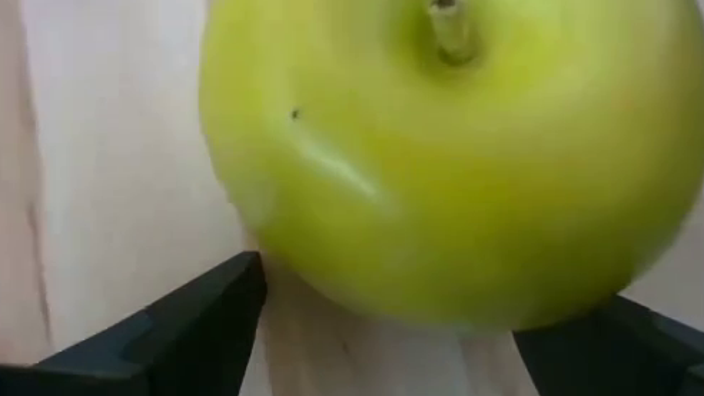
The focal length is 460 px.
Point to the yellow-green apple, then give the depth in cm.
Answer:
(460, 129), 5.9 cm

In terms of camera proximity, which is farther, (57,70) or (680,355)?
(57,70)

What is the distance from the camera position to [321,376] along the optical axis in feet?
0.38

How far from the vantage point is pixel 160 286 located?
4.42 inches

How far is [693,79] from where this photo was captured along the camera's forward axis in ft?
0.20

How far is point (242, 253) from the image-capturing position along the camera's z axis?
0.10 meters

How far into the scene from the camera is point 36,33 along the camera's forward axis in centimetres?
11.0

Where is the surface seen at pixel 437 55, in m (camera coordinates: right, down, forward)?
(0.012, -0.020, 0.065)

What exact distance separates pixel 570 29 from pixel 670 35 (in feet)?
0.04

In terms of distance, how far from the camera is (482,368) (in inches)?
4.82

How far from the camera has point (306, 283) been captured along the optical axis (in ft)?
0.38

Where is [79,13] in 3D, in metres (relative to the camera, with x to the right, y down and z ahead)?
(-0.068, -0.046, 0.112)

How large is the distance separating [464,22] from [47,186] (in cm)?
10.3

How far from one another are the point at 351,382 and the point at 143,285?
2.24 inches

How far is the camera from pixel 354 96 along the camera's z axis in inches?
2.36

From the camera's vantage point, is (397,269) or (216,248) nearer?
(397,269)

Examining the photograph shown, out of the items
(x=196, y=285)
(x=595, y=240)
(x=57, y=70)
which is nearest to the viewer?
(x=595, y=240)

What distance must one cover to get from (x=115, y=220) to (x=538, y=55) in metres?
0.10
